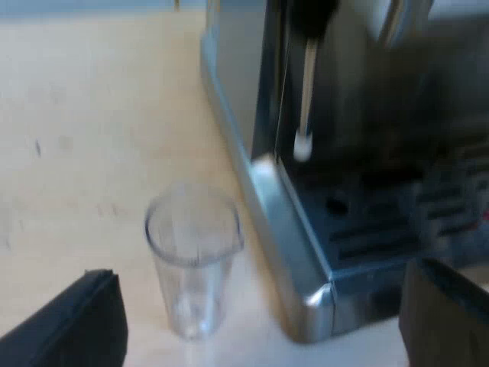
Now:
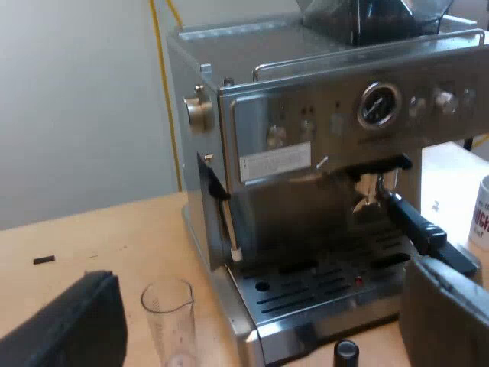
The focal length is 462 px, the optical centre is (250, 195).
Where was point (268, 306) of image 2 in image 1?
[347, 245]
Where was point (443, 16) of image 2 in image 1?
out of view
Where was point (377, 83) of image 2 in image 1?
out of view
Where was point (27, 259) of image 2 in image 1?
out of view
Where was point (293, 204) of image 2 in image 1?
[410, 74]
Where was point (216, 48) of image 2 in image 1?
out of view
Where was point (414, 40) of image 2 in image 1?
out of view
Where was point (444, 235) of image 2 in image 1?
out of view
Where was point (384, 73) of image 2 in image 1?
out of view
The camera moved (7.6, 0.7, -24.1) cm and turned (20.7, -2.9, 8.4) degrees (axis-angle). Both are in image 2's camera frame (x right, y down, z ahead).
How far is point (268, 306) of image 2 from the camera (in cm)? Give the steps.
Same point in image 1: (347, 245)
Lens distortion: small
Without the rotation = (347, 245) rotated by (-20.7, 2.9, -8.4) degrees = (404, 411)
Parallax in x = 404 - 268 = 136 px
Pixels from centre = 404 - 250 = 154 px
Depth = (focal length × move right - pixels from centre × move ahead) / parallax = (462 × 7.6 - 154 × (-24.1)) / 136 = (3511.2 - (-3711.4)) / 136 = 7222.6 / 136 = 53.1 cm
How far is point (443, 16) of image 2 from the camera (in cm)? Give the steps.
Same point in image 1: out of view, so can't triangulate
Depth ≈ 48.2 cm
